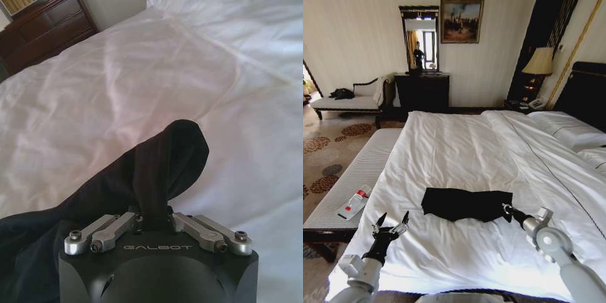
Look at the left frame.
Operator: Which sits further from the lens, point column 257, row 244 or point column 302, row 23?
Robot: Point column 302, row 23.
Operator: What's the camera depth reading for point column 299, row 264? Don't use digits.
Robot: Eight inches.
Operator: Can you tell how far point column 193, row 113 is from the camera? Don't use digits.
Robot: Seventeen inches.
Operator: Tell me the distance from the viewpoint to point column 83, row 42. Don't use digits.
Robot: Fifty-one inches.
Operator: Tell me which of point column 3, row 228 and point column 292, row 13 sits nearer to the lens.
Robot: Point column 3, row 228.
